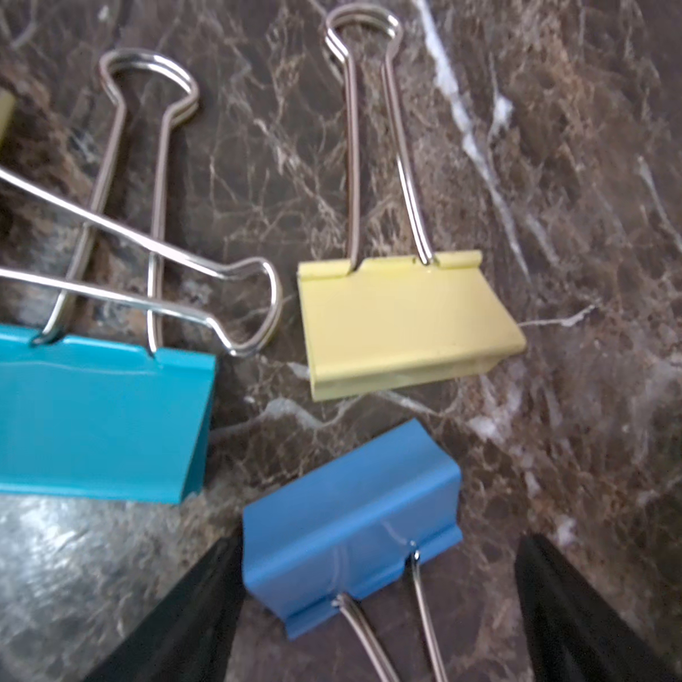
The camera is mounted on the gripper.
Shift the hand to face the pale yellow clip seen at x=408, y=320: how much over and up or down? No need to be exact. -> 0 inches to the right, 2 inches up
Identify whether the teal binder clip seen at x=48, y=413 is left or right of the gripper in the image. -> Left
